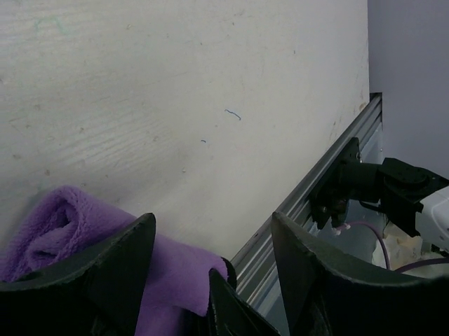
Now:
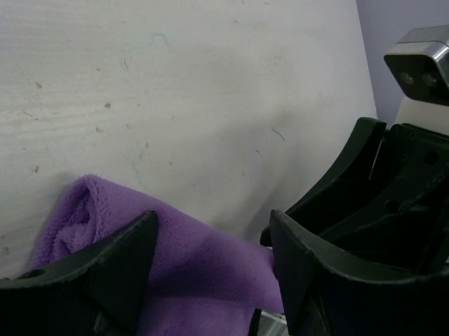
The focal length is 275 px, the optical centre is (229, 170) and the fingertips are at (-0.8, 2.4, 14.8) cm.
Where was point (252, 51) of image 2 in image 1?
[200, 13]
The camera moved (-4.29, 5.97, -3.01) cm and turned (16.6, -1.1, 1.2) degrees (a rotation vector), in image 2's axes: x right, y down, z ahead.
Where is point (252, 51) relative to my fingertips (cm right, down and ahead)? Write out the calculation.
In image 1: (200, 13)
Lens distortion: small
Without the rotation = (200, 13) rotated by (-16.6, 1.1, -1.2) degrees = (206, 107)
Shift in y = 107 - 51 = 56 px
Pixels from centre = 107 - 170 = -63 px
Depth = (focal length · move down - pixels from centre · move ahead) / shift = (275 · 5.97 - (-63) · (-3.01)) / 56 = (1641.75 - 189.63) / 56 = 1452.12 / 56 = 25.9 cm
Right of the camera ≈ 2.3 cm
Down from the camera ≈ -11.3 cm
From the fingertips = (right, down, depth) - fingertips = (2.3, -11.3, 25.9) - (-0.8, 2.4, 14.8) = (3.1, -13.7, 11.1) cm
Would closing now pinch that exact spot? no
